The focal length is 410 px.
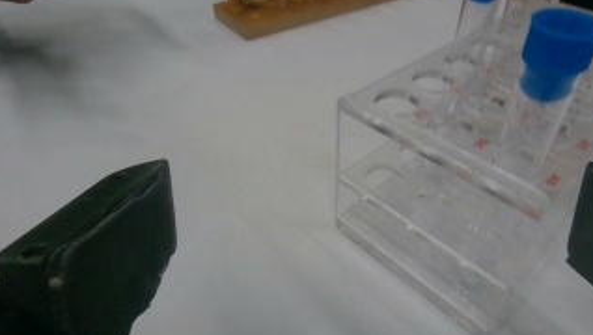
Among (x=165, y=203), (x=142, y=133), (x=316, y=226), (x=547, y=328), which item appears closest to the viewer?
(x=165, y=203)

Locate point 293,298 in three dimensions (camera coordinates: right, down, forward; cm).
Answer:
(-0.1, 5.4, 17.0)

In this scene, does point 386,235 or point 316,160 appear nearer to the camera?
point 386,235

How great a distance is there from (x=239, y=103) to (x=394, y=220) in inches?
6.34

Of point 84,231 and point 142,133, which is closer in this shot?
point 84,231

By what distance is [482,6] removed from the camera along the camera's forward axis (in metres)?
0.154

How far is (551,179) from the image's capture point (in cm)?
11.5

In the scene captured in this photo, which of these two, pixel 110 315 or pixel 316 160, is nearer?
pixel 110 315

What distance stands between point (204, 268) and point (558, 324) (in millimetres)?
148

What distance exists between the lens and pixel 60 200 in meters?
0.221

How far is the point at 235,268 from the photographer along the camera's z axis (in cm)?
18.3

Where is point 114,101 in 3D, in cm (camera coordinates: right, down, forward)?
(-12.7, -4.7, 29.4)

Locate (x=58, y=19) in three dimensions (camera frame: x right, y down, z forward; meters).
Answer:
(-0.237, -0.149, 0.419)

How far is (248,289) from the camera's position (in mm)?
175

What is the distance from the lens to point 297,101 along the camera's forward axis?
0.285 metres

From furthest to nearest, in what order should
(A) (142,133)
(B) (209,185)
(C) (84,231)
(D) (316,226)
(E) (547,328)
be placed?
(A) (142,133)
(B) (209,185)
(D) (316,226)
(E) (547,328)
(C) (84,231)

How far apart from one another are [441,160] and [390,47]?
0.247 meters

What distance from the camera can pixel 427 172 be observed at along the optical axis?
0.140 metres

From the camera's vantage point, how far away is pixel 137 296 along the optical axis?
78 mm

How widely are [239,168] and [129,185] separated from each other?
6.14 inches

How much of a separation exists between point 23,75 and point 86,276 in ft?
1.097

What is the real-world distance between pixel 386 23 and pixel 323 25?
0.062 metres

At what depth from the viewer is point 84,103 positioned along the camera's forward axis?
29.5cm
